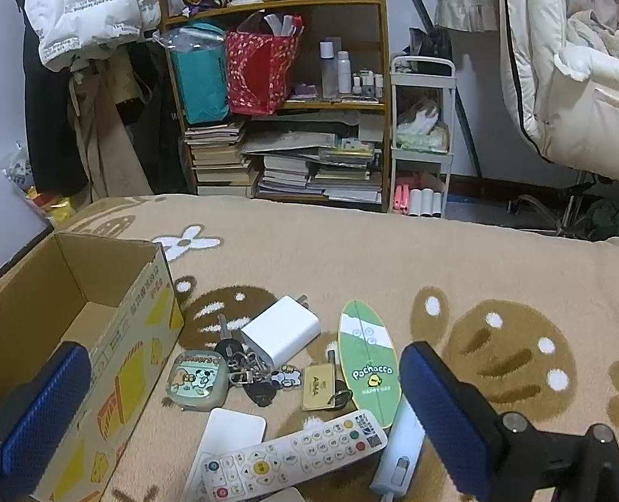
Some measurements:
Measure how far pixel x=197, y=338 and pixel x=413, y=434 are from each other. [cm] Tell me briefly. distance from pixel x=197, y=338 to pixel x=413, y=434 is roughly 24.0 centimetres
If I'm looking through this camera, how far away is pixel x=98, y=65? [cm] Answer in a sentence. As far as I can tell, pixel x=98, y=65 is 92.0 centimetres from the camera.
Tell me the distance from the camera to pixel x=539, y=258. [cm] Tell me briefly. The z-distance from the camera to pixel x=539, y=258 is 46.1 centimetres.
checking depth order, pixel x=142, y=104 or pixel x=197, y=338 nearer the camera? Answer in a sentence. Pixel x=142, y=104 and pixel x=197, y=338 differ in depth, and the closer of them is pixel x=197, y=338.
